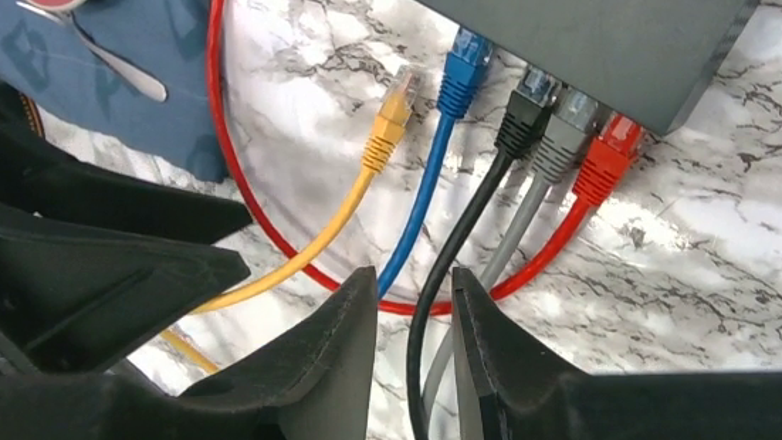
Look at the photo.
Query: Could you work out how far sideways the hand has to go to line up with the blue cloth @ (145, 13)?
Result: Maybe 6.1 inches to the left.
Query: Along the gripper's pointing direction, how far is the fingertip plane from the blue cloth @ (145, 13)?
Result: 8.0 inches ahead.
